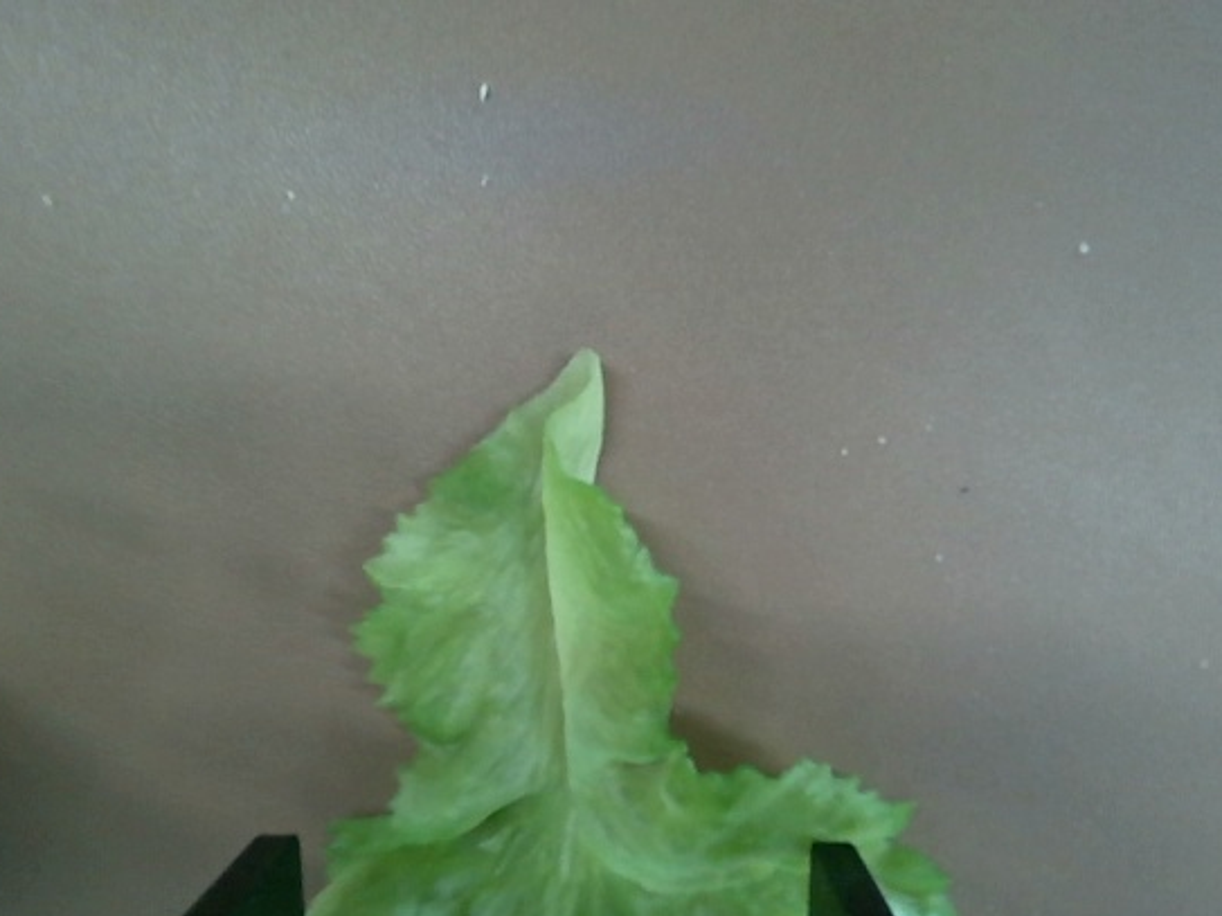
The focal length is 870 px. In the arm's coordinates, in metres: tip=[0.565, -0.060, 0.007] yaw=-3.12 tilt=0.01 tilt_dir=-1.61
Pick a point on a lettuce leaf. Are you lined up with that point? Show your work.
Lettuce leaf: at (550, 746)
Spot straight below the gripper: (562, 861)
Offset right in the image: about -0.002 m
Offset up in the image: about 0.023 m
Image right, in the arm's axes = (cos(yaw), sin(yaw)) = (cos(-3.12), sin(-3.12)) = (-1.000, -0.022)
Image up, in the arm's axes = (-sin(yaw), cos(yaw)) = (0.022, -1.000)
Move = offset right * image right + offset up * image up = -0.002 * (-1.000, -0.022) + 0.023 * (0.022, -1.000) = (0.003, -0.023) m
Goal = tip + move = (0.565, -0.060) + (0.003, -0.023) = (0.568, -0.083) m
Length of the move = sqrt(0.003^2 + (-0.023)^2) = 0.023 m
Lined up (within 0.02 m)? 0.023 >= 0.02, so no
